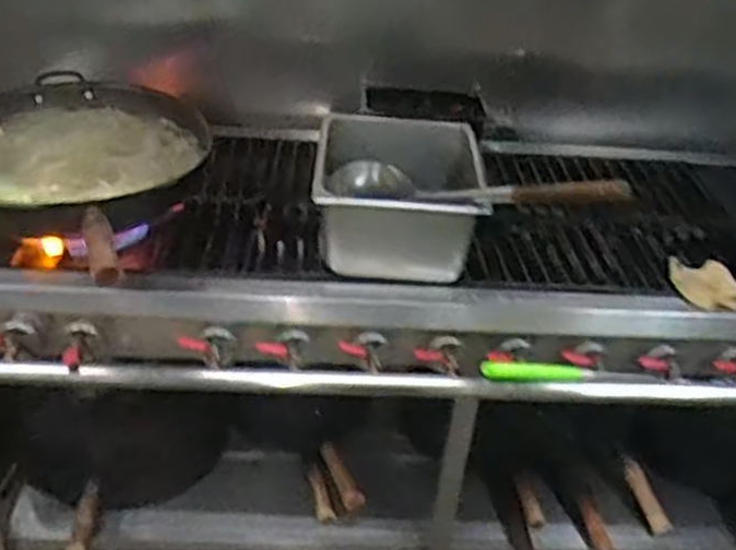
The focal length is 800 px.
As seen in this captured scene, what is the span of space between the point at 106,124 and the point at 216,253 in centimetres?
32.5

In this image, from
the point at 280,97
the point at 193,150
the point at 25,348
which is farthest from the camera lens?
the point at 280,97

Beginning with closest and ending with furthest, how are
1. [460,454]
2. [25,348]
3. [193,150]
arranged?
1. [25,348]
2. [193,150]
3. [460,454]

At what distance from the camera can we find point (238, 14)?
1580 mm

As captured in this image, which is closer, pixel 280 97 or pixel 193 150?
pixel 193 150

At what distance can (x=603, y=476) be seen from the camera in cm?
163.1

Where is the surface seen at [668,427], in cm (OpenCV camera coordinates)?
(64.6, 32.7, 171.0)

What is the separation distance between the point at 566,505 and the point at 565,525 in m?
0.04

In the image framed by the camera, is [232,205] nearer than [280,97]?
Yes

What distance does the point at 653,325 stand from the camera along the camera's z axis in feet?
4.14

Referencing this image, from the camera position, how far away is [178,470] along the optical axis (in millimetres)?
1533

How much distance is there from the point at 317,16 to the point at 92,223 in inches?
29.39

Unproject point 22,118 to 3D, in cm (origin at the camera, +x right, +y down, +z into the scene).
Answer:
(-59.5, -27.0, 137.8)

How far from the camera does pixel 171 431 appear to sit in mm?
1521

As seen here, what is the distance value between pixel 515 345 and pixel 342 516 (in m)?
0.58

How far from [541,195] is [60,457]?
3.226 ft

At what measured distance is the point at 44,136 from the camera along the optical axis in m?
1.34

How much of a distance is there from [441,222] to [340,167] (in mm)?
253

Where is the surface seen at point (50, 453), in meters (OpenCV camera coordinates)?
(-0.573, 0.322, 1.449)

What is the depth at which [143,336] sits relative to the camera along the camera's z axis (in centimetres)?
117.9

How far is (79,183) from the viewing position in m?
1.22

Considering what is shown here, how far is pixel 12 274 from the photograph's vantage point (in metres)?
1.24

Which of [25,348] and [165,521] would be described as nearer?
[25,348]
